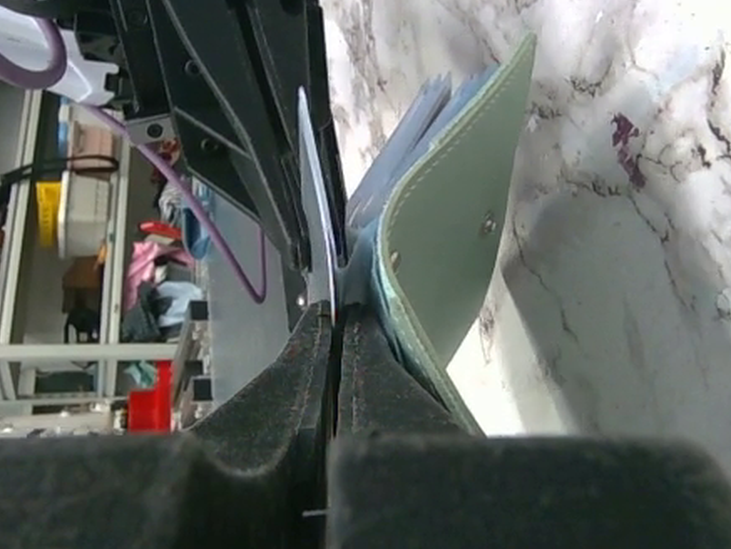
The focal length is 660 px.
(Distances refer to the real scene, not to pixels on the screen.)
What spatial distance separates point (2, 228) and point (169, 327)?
711 mm

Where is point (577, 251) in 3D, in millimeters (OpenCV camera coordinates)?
(68, -7, 210)

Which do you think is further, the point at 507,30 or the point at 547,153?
the point at 507,30

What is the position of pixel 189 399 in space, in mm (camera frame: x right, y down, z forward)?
(-241, 170, 915)

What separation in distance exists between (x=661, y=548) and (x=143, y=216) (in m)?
2.641

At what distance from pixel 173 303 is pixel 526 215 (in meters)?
2.049

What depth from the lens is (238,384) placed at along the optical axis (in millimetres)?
728

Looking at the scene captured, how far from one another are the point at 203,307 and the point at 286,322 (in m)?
0.439

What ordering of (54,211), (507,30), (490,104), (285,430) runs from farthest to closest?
(54,211), (507,30), (490,104), (285,430)

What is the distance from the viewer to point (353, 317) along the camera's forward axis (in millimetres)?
133

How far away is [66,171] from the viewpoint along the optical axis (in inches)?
91.91

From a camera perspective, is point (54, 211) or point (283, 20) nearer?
point (283, 20)

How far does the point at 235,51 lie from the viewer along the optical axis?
195mm

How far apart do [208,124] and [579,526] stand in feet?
0.686

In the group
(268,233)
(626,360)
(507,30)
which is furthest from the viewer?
(507,30)

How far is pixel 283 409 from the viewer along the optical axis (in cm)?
8.8

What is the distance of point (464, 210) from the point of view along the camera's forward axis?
0.168 m

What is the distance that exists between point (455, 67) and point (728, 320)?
0.172 metres

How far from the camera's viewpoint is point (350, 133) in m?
0.415

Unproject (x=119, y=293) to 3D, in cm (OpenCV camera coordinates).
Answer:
(-82.9, 6.2, 222.4)

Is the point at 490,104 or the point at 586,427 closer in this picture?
the point at 490,104

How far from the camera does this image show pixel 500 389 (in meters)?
0.251

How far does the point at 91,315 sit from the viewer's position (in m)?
2.370
